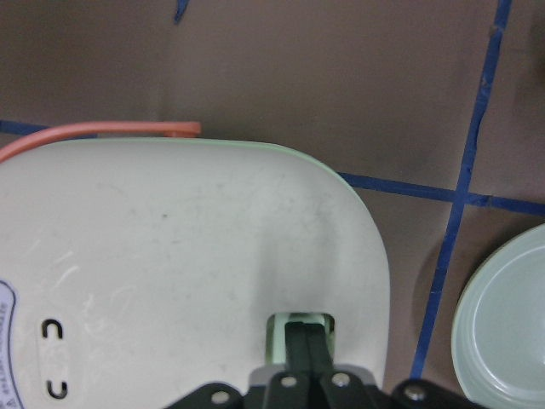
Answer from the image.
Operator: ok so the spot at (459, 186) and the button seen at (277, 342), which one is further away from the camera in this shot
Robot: Farther: the spot at (459, 186)
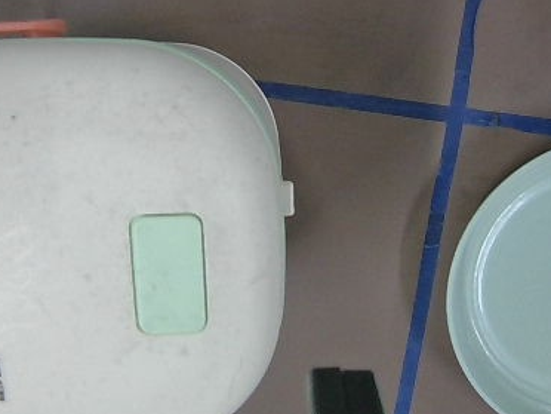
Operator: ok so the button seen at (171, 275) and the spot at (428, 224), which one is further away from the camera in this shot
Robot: Farther: the spot at (428, 224)
